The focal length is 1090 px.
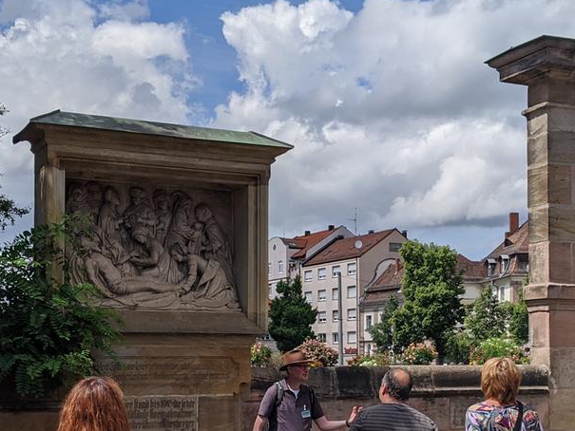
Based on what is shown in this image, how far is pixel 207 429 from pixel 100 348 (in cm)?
145

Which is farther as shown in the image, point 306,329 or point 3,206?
point 306,329

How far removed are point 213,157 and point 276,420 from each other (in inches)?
108

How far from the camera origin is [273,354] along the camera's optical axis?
16707 mm

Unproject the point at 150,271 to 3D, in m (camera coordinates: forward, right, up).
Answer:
(10.58, -1.31, -0.55)

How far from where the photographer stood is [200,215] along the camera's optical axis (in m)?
10.9

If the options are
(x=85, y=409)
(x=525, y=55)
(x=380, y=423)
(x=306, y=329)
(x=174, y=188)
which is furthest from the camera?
(x=306, y=329)

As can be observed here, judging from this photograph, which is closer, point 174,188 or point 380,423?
point 380,423

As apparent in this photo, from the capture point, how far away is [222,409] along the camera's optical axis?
410 inches

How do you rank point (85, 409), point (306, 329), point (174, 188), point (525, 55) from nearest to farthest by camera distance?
point (85, 409), point (174, 188), point (525, 55), point (306, 329)

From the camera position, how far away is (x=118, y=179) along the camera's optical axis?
10.5 meters

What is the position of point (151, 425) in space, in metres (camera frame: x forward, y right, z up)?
(10.10, -1.26, -1.95)

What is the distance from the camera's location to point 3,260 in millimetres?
9470

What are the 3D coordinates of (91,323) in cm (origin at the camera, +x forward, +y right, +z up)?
(939, -166, -92)

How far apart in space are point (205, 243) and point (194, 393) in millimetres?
1519

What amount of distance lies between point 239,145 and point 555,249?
433 cm

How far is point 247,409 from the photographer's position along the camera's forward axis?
10.8 m

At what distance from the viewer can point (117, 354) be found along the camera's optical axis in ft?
32.7

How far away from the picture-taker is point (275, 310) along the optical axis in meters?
76.7

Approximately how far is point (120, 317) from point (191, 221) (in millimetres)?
1557

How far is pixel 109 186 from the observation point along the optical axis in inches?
413

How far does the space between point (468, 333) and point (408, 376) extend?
71.0 m

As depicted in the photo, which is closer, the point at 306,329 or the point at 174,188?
the point at 174,188
